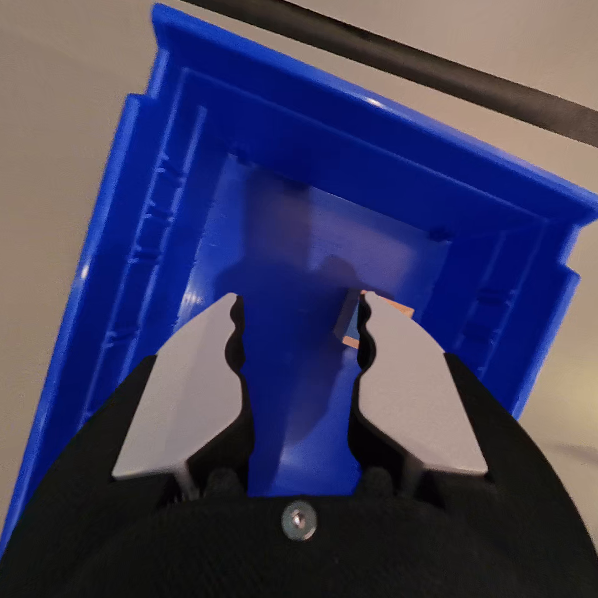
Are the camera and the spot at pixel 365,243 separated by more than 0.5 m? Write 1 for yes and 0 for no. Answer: 0
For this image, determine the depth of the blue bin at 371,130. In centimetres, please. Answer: 14.4 cm
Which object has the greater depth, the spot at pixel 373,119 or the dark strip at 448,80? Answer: The dark strip at 448,80
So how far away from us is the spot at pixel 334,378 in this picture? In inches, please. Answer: 9.4 in
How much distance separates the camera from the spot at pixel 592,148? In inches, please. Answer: 9.4 in
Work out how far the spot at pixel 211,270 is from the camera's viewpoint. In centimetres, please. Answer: 22.8 cm
